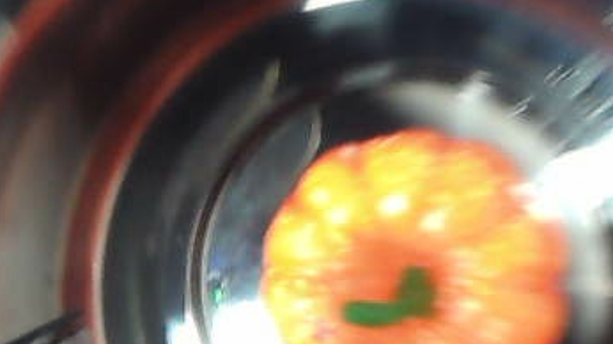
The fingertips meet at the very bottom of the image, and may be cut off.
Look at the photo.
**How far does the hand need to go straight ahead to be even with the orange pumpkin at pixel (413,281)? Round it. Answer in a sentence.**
The approach depth from the fingertips to the orange pumpkin at pixel (413,281) is about 5 centimetres.

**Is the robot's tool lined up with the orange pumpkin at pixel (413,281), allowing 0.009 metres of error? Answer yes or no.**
No

